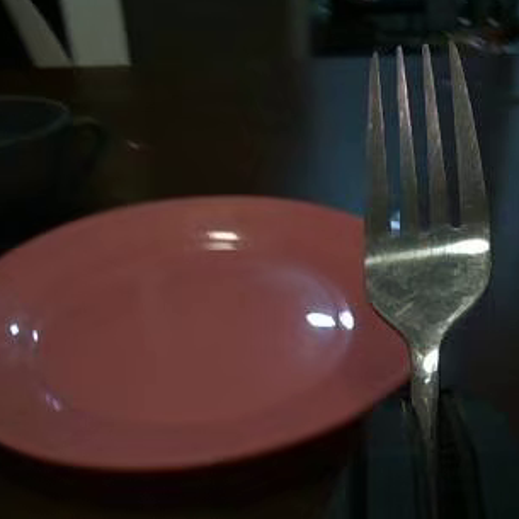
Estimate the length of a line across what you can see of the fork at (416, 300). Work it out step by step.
Actual span ≈ 1.9 cm
Edges: (370, 300), (477, 300)
Span in pixels = 477 − 370 = 107 px
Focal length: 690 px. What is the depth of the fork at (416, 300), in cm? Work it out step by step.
Distance = focal length × actual span / span in pixels = 690 × 1.9 / 107 = 12.3 cm
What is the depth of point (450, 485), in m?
0.086
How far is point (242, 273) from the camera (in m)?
0.345
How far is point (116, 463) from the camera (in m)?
0.213
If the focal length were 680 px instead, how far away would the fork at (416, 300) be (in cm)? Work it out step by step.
Distance = focal length × actual span / span in pixels = 680 × 1.9 / 107 = 12.1 cm
